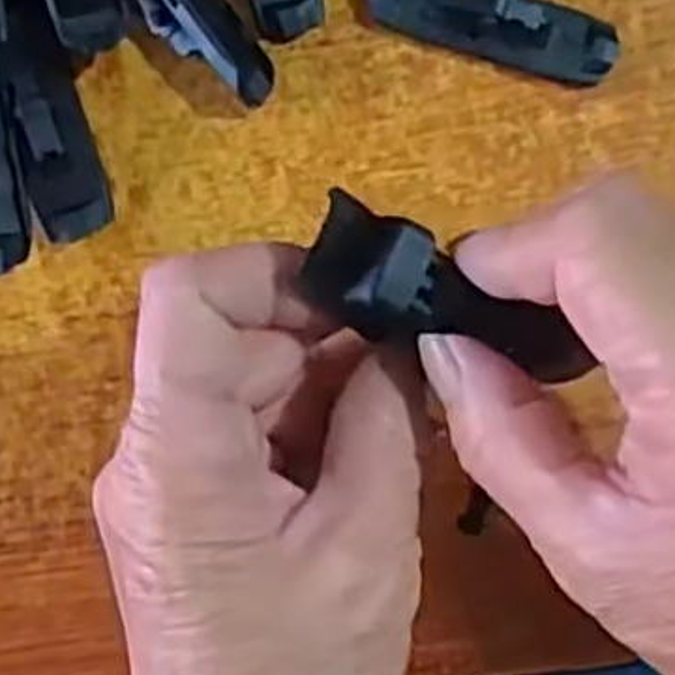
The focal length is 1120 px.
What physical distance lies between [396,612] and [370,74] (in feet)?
0.56

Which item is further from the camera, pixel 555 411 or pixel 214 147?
pixel 214 147

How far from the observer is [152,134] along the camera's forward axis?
331 mm

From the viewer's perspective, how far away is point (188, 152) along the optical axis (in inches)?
13.00

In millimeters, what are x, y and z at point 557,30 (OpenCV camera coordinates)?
(65, -90, 324)

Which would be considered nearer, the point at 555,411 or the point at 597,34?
the point at 555,411

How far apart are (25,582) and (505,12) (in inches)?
8.23

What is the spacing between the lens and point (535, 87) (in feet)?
1.08

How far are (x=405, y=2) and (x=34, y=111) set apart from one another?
11.2 centimetres

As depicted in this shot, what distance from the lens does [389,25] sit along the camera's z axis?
0.33 metres

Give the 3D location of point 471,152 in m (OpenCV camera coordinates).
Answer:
(0.040, -0.055, 0.329)

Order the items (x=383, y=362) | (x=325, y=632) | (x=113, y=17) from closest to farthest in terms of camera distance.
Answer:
(x=325, y=632), (x=383, y=362), (x=113, y=17)

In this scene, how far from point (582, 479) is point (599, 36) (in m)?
0.16

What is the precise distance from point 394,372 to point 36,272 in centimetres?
13.0

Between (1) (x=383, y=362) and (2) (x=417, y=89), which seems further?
(2) (x=417, y=89)

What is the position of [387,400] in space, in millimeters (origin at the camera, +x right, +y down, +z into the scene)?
(11, 13, 241)

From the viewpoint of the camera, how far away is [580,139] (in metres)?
0.33

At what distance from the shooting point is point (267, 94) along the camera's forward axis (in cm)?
33.1

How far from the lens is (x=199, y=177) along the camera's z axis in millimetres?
329

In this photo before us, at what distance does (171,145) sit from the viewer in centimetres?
33.1

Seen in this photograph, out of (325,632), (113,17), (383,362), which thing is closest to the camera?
(325,632)

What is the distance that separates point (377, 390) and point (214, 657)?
0.06 metres

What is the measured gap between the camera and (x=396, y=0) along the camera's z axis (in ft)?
1.09
